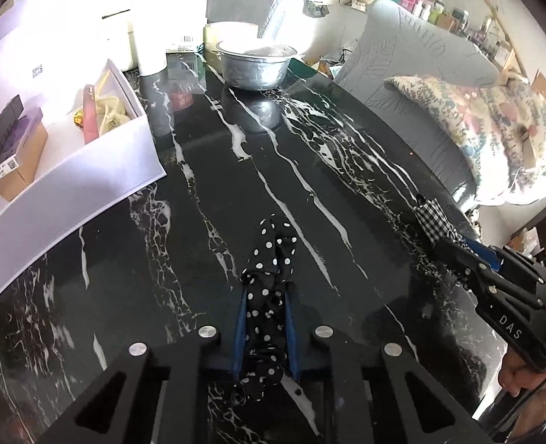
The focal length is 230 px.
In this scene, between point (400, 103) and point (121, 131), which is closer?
point (121, 131)

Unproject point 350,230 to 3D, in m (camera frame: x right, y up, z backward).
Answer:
(0.058, -0.006, -0.164)

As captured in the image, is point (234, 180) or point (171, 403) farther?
point (234, 180)

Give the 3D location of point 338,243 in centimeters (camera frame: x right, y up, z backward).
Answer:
(4.7, -1.5, -15.7)

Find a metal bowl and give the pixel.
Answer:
(256, 68)

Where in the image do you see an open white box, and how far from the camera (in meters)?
(78, 170), 0.102 meters

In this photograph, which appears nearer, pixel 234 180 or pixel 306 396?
pixel 306 396

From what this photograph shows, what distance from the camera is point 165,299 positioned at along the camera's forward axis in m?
0.119

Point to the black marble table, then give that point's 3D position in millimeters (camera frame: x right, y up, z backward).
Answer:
(338,170), at (59, 46, -195)

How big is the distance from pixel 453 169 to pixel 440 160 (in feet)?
0.100

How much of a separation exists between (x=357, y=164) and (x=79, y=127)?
1.022ft

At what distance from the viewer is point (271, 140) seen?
202 mm

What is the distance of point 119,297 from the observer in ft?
0.371

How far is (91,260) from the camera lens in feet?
0.393

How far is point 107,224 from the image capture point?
13.6 cm

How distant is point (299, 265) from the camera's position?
0.144 meters

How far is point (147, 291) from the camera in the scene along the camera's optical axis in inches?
4.70

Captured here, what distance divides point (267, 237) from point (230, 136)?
0.123 metres

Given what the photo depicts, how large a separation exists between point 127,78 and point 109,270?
0.320m

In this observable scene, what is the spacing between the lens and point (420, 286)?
14.8 cm
